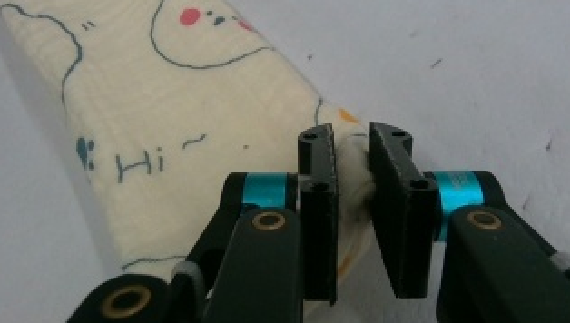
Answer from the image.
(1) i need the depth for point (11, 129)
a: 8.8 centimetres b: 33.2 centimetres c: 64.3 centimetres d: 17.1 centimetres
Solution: d
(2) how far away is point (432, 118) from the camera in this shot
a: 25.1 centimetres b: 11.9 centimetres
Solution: b
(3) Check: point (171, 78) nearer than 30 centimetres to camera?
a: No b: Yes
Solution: b
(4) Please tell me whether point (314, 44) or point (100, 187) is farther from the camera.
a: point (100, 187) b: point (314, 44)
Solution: b
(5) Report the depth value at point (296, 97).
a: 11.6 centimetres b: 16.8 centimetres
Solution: a
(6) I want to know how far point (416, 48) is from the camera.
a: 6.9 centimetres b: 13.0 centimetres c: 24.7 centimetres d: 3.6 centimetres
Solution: b
